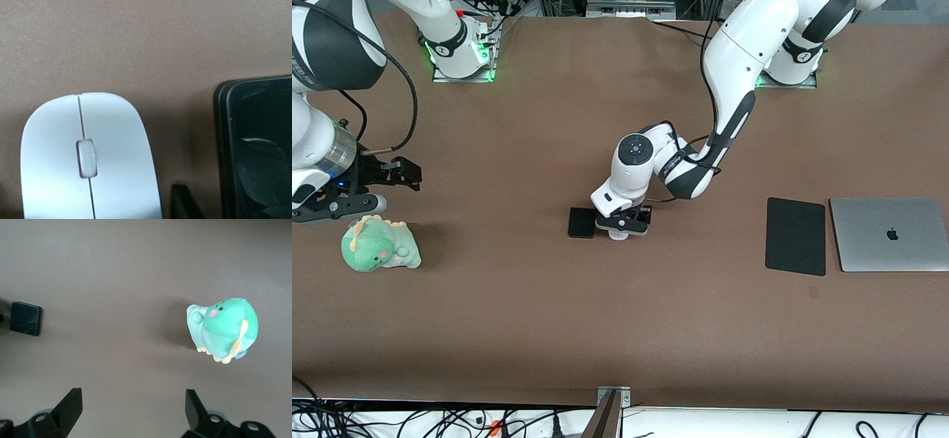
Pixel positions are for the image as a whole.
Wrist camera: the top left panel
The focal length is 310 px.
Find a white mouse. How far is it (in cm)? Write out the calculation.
Pixel: (87, 188)
Edge pixels: (21, 189), (155, 175)
Apparent size = sqrt((155 - 21)^2 + (189 - 175)^2) = 135 px
Physical size ≈ 5.8 cm
Distance = focal length * physical size / apparent size = 310 * 5.8 / 135 = 13.3 cm
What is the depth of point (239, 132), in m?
0.14
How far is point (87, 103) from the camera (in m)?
0.14
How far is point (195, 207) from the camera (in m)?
0.12
